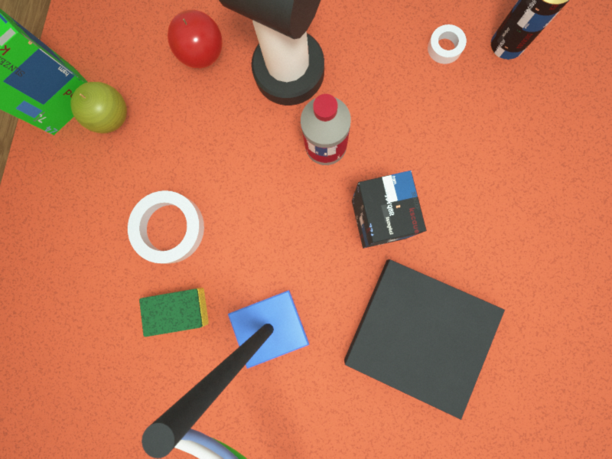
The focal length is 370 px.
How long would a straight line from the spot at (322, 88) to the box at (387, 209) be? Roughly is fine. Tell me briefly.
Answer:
Straight line: 27cm.
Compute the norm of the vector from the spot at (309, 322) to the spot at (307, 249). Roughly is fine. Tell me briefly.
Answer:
It's about 11cm.
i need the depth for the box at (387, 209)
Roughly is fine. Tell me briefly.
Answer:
Roughly 45cm from the viewpoint.
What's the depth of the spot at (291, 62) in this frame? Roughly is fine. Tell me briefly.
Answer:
52cm or so.
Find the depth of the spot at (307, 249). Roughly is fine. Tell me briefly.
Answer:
About 58cm from the camera.
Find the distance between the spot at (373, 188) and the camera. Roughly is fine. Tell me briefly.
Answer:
Roughly 45cm.
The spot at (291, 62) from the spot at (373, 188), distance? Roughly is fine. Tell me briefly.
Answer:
About 22cm apart.
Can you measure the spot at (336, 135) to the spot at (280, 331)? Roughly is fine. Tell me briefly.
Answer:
I get 29cm.
